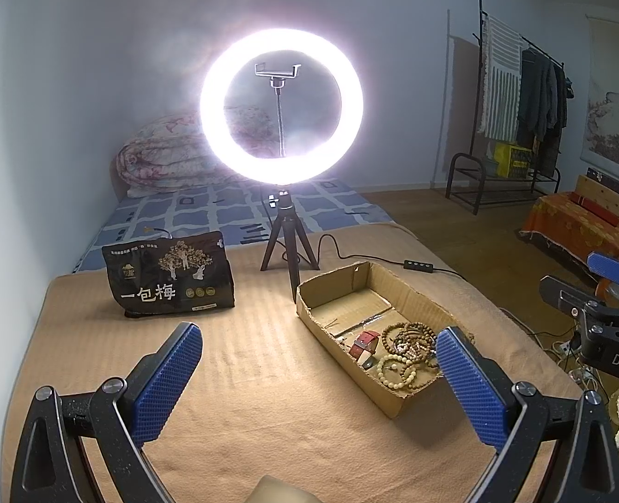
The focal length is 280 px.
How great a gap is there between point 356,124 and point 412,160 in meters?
1.792

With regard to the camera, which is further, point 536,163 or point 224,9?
point 536,163

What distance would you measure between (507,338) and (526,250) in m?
1.281

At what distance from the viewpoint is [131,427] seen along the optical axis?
0.052 meters

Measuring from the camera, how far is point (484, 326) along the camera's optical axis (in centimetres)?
45.0

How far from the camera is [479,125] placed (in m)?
1.580

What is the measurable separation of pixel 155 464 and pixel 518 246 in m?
1.827

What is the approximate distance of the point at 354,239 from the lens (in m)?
0.739

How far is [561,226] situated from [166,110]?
2.293 m

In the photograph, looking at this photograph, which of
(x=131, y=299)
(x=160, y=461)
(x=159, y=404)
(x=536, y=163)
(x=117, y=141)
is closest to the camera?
(x=159, y=404)

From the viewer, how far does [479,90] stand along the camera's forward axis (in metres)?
1.446

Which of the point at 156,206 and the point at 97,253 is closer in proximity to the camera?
the point at 97,253

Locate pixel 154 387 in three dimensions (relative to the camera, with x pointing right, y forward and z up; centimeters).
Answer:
(-4.5, 6.7, -4.0)

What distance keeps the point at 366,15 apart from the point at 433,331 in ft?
6.193

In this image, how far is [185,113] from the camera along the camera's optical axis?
1.045 metres

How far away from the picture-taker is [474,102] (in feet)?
6.161

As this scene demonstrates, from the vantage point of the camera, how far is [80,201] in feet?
2.270

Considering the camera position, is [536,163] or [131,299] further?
[536,163]

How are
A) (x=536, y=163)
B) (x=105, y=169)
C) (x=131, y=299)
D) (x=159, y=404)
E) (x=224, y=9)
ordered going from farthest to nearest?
(x=536, y=163), (x=224, y=9), (x=105, y=169), (x=131, y=299), (x=159, y=404)

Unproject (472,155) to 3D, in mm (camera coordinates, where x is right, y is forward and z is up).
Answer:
(1227, 1803, 721)

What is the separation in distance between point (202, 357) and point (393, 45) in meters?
2.031

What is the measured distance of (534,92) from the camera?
1387 millimetres

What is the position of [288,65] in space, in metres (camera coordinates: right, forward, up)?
(-0.036, 0.381, 0.293)
